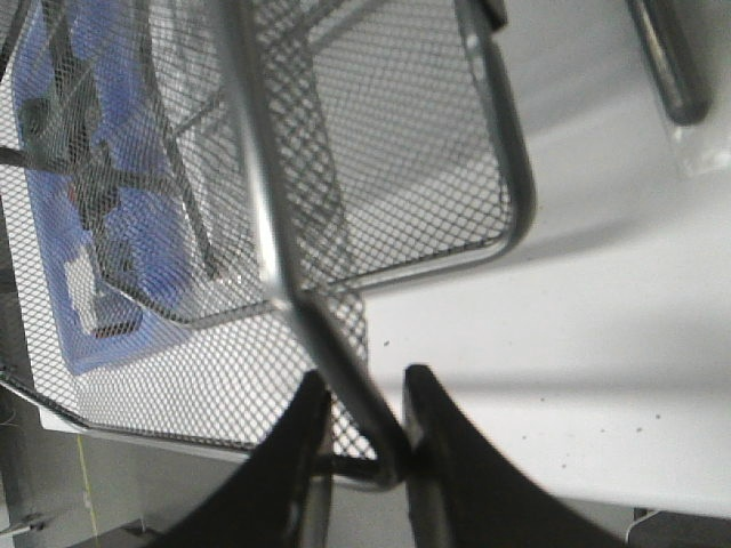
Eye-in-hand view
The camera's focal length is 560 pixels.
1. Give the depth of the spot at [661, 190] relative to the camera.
16.3 centimetres
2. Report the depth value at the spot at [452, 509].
6.6 centimetres
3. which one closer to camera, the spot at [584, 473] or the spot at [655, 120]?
the spot at [655, 120]
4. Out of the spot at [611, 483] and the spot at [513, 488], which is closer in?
the spot at [513, 488]
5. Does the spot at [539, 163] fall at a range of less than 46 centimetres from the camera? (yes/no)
yes
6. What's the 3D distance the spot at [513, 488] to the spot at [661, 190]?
12.4 centimetres
